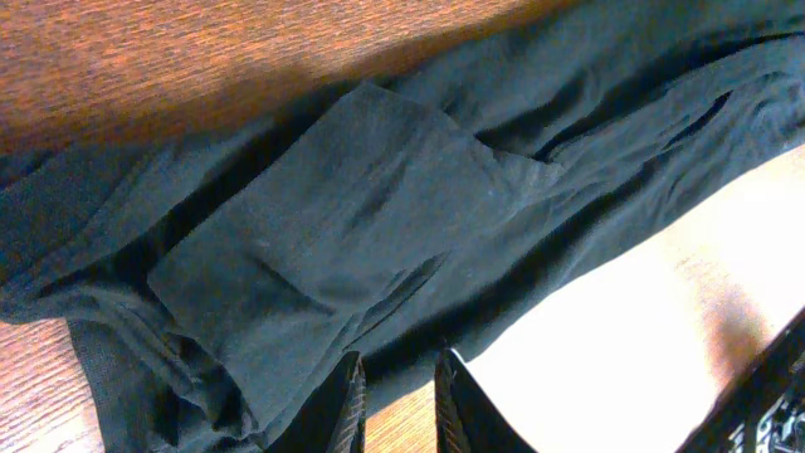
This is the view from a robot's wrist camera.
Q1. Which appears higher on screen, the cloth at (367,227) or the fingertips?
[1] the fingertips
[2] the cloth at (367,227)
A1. [2]

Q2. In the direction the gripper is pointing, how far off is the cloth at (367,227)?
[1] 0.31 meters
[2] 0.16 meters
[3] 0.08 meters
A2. [3]

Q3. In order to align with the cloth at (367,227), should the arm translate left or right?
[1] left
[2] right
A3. [1]

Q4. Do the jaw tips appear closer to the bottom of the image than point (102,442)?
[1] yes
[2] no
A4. [2]

